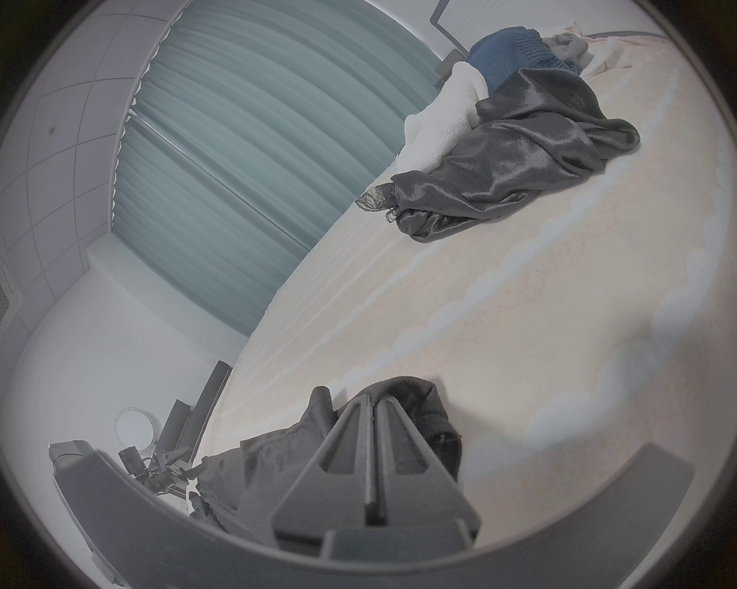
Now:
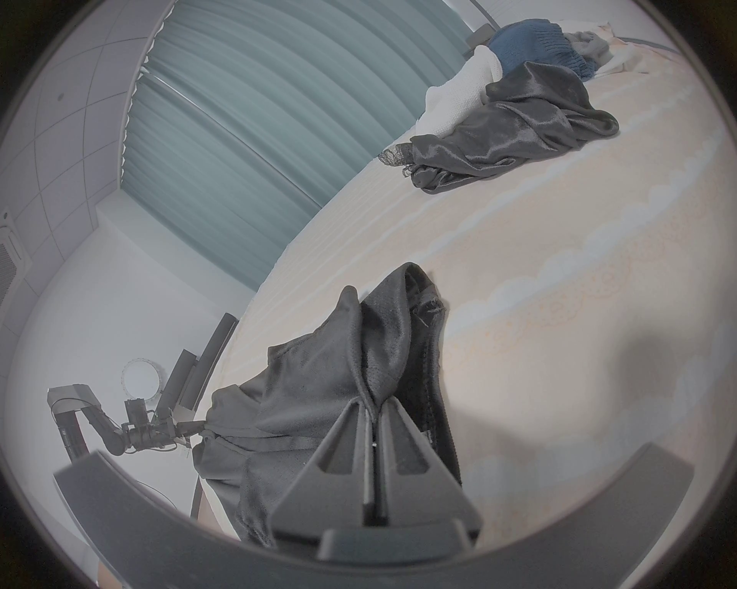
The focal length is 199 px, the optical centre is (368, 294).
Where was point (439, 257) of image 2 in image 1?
[445, 343]
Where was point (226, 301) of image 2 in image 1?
[219, 349]
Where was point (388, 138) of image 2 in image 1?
[370, 177]
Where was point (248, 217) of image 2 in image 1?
[237, 263]
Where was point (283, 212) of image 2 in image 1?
[271, 257]
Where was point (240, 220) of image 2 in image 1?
[230, 266]
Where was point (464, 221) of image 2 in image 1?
[473, 287]
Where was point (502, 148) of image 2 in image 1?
[509, 180]
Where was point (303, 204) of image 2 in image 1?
[291, 248]
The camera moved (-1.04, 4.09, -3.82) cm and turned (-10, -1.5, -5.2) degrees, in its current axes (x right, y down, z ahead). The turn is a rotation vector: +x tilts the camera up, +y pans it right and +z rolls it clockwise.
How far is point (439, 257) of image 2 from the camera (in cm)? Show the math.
Match in image 1: (445, 343)
Lens distortion: small
Without the rotation = (445, 343) rotated by (10, 1.5, 5.2) degrees = (446, 314)
Shift in y = 314 - 257 = 57 px
Pixels from centre = 314 - 294 = 20 px
Depth = (focal length · move down - pixels from centre · move ahead) / shift = (199 · 4.09 - 20 · (-3.82)) / 57 = (813.91 - (-76.4)) / 57 = 890.31 / 57 = 15.6 cm
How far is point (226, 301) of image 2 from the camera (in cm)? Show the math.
Match in image 1: (219, 349)
Lens distortion: too large to triangulate
Depth ≈ 215.6 cm
